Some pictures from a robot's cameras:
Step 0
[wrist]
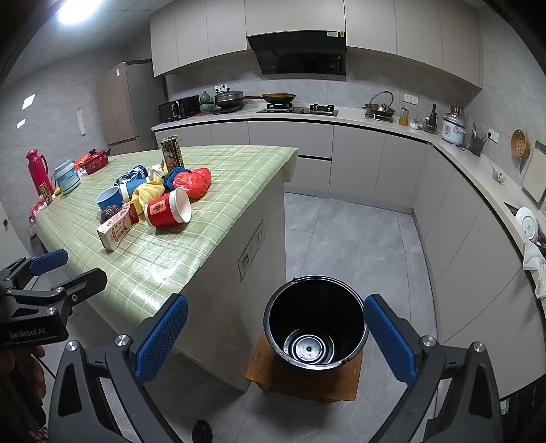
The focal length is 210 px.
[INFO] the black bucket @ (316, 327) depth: 63.3 centimetres.
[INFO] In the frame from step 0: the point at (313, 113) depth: 157.0 centimetres.
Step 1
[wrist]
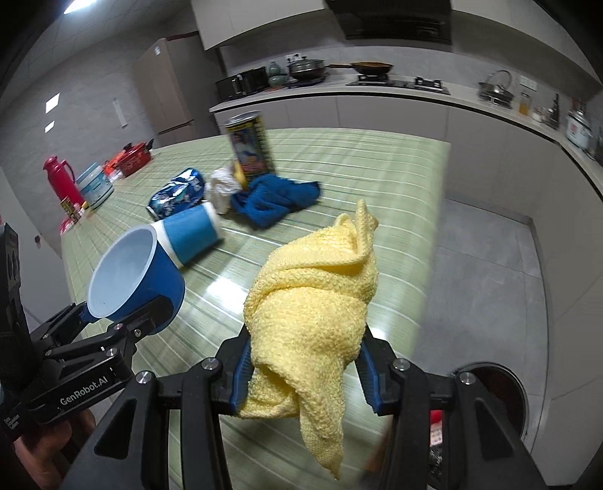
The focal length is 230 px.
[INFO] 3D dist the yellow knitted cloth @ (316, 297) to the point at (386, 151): 39.4 centimetres.
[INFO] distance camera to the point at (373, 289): 10.4 centimetres.
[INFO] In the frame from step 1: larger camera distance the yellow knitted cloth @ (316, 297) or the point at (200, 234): The point at (200, 234).
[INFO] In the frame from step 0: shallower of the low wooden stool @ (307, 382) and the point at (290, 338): The low wooden stool @ (307, 382).
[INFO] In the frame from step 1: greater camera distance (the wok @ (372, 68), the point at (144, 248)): The wok @ (372, 68).
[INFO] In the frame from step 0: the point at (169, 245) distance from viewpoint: 34.4 centimetres.
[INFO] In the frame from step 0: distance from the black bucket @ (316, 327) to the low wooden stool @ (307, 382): 18.7 centimetres.
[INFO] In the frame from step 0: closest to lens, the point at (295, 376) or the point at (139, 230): The point at (139, 230).
